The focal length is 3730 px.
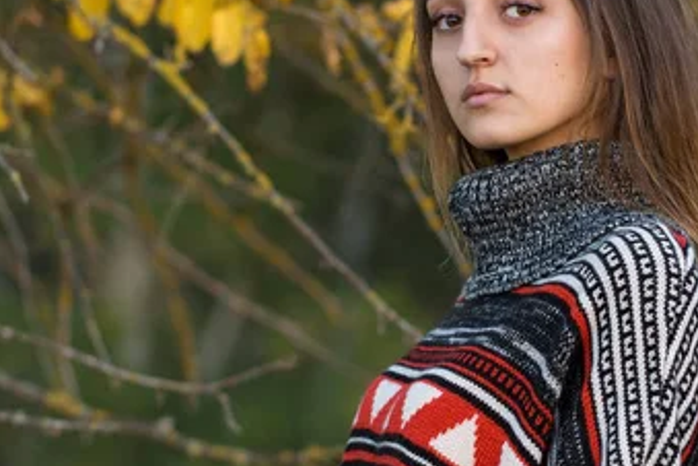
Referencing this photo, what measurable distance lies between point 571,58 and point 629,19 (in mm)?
82

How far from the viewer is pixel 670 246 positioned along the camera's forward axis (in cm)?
326

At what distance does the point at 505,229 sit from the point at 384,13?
1.63 metres

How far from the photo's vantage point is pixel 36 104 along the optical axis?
5.76m

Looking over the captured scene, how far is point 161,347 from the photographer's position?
22.0m

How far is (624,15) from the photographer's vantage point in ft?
11.6

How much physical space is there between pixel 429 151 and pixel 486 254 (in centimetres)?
58

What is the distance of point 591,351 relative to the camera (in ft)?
10.5

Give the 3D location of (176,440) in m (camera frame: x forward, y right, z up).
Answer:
(4.98, -0.23, -0.28)

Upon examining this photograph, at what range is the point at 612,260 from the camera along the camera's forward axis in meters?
3.22

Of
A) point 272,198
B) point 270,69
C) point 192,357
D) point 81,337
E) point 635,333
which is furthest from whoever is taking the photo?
point 81,337

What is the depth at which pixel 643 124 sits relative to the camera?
3517mm

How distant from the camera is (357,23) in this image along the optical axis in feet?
15.9

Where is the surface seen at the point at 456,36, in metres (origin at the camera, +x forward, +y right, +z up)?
(3.65, 0.10, 0.19)

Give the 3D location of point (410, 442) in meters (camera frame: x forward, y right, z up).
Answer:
(3.32, 0.05, -0.19)

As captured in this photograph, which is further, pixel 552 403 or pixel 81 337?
pixel 81 337

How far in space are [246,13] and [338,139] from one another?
480 inches

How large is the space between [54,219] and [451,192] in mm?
2116

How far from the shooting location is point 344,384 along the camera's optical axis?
19.4 metres

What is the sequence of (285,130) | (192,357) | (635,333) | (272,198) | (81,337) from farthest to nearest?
(81,337) → (285,130) → (192,357) → (272,198) → (635,333)

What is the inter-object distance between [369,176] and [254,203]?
350 inches

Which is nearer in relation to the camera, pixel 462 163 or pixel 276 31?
pixel 462 163
